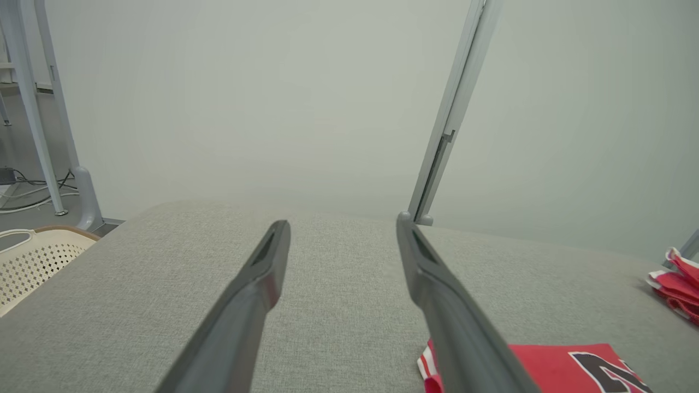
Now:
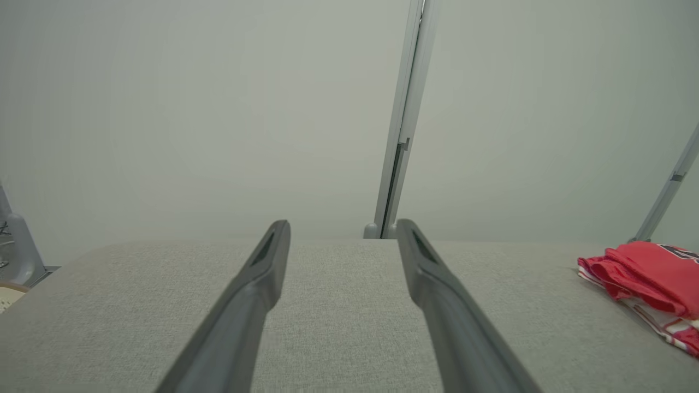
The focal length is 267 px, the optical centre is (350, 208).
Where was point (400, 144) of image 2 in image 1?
[444, 135]
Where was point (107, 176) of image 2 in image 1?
[169, 141]
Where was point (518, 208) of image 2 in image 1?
[556, 212]
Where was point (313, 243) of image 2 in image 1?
[358, 219]
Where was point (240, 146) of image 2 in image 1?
[292, 124]
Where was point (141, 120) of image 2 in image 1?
[206, 92]
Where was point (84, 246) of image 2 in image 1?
[142, 203]
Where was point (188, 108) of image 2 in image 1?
[249, 84]
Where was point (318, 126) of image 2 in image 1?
[367, 111]
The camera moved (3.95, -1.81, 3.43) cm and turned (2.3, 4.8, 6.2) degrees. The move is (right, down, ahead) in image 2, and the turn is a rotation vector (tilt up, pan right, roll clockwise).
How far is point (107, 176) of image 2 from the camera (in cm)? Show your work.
Same point in image 1: (169, 141)
Lens distortion: too large to triangulate
Estimated depth ≈ 64.5 cm
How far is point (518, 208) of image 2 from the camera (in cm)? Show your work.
Same point in image 1: (556, 212)
Lens distortion: small
With the camera's turn undone = (556, 212) rotated by (-2.3, -4.8, -6.2) degrees = (522, 202)
Shift in y = 202 - 208 = -6 px, too small to triangulate
Estimated depth ≈ 85.6 cm
